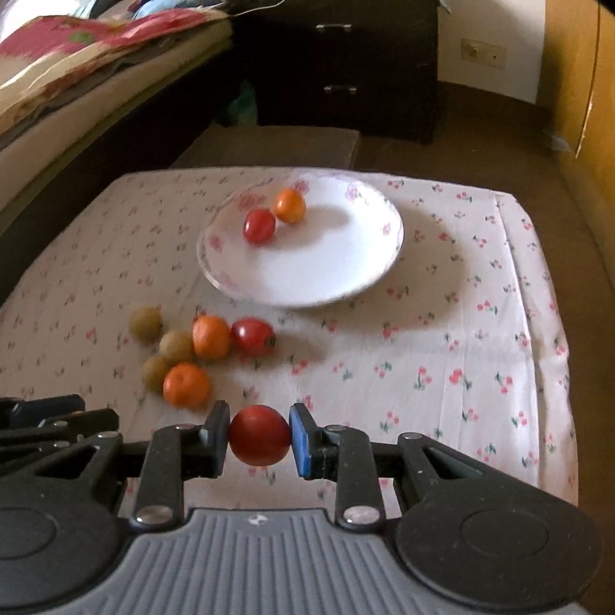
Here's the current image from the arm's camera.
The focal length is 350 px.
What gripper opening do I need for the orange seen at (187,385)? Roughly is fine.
About 3 cm.
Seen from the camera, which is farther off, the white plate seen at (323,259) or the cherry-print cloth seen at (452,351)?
The white plate.
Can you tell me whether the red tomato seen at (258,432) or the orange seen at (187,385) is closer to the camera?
The red tomato.
